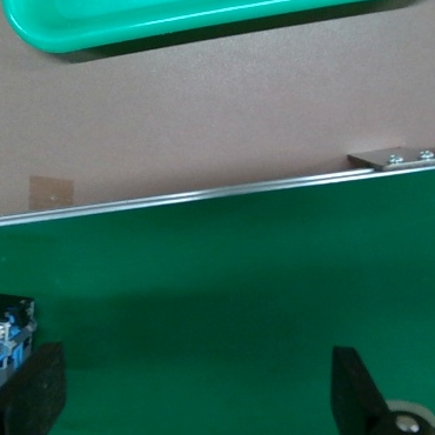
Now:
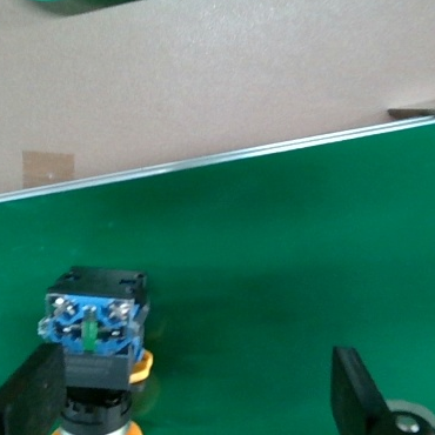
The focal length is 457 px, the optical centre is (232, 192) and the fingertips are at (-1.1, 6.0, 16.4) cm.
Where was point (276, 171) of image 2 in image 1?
[244, 207]
